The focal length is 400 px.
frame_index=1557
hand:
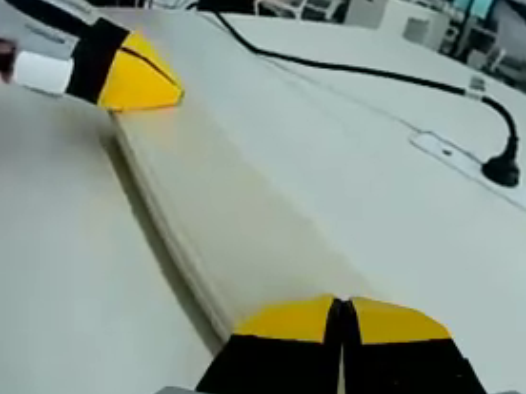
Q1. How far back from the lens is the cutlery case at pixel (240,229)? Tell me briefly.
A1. Its depth is about 15.6 centimeters.

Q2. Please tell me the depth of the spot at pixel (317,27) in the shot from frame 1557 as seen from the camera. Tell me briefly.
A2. It's roughly 74.4 centimeters from the lens.

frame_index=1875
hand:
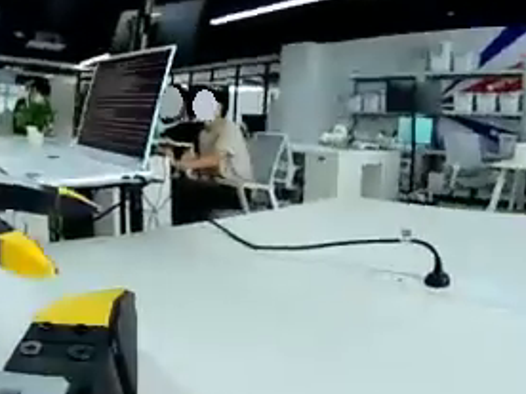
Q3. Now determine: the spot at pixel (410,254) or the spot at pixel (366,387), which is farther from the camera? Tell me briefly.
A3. The spot at pixel (410,254) is more distant.

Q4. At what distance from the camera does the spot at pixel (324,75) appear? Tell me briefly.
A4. 554.3 centimeters or so.

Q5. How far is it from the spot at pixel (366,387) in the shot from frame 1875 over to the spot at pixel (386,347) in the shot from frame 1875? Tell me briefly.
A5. My estimate is 7.3 centimeters.

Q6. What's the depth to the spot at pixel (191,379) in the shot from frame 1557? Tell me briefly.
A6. Depth: 12.8 centimeters.

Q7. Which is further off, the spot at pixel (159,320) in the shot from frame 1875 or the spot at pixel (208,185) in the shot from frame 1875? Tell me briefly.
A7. Probably the spot at pixel (208,185) in the shot from frame 1875.

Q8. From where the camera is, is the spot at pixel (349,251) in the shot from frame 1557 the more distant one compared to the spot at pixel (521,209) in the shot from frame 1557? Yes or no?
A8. no

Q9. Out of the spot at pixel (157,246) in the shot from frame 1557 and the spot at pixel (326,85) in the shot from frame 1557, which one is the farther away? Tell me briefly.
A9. The spot at pixel (326,85) in the shot from frame 1557 is further away.

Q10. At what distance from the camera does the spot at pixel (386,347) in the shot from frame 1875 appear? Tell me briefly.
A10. It's about 37.1 centimeters away.

